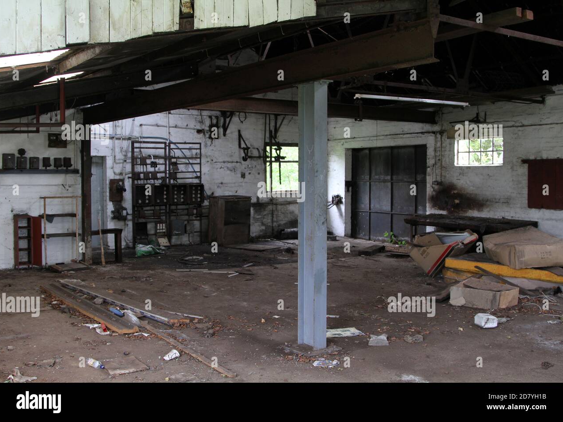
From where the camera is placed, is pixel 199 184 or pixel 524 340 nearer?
pixel 524 340

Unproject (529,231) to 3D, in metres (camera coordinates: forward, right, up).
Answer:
(9.26, 4.52, -0.38)

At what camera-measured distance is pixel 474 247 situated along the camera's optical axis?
10174 millimetres

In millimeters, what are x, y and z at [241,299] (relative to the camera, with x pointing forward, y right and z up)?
(7980, -631, -1389)

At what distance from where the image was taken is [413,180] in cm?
1374

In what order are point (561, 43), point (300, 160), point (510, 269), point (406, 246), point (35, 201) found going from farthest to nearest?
point (406, 246) → point (35, 201) → point (510, 269) → point (561, 43) → point (300, 160)

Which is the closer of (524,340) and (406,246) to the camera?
(524,340)

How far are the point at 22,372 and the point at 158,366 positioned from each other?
128 cm

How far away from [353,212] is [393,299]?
773 cm

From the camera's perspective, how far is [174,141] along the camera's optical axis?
44.5ft

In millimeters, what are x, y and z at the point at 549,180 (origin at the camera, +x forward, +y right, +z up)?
(10463, 5522, 622)

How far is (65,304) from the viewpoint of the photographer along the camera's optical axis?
24.5 ft

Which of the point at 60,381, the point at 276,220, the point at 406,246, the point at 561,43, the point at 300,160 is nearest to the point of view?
the point at 60,381

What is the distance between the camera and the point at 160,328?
635 centimetres

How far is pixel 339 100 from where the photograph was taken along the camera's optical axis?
438 inches

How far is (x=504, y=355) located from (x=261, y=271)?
18.0ft

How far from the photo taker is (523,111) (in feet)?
35.9

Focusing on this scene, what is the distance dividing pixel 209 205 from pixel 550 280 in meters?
8.59

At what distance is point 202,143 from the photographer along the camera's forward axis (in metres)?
14.1

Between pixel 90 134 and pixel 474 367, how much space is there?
9.08 meters

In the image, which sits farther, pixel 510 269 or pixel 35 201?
pixel 35 201
